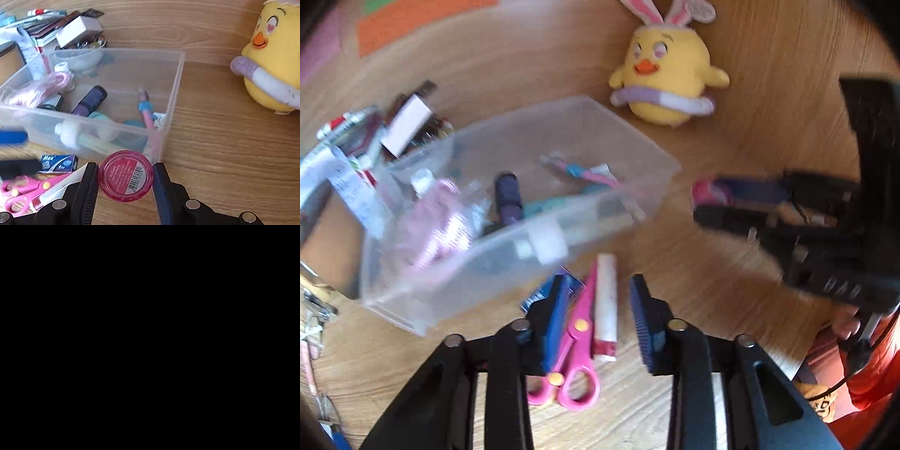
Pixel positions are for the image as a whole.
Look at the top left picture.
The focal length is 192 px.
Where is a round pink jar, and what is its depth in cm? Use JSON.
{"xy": [126, 179], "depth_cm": 11.7}
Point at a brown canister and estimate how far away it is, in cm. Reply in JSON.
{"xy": [2, 68], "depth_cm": 30.1}
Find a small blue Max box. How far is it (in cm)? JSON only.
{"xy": [58, 163], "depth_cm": 22.3}
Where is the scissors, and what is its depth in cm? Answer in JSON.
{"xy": [26, 189], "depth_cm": 19.7}
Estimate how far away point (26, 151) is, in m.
0.25
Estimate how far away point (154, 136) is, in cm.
15.0
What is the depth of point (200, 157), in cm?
20.7
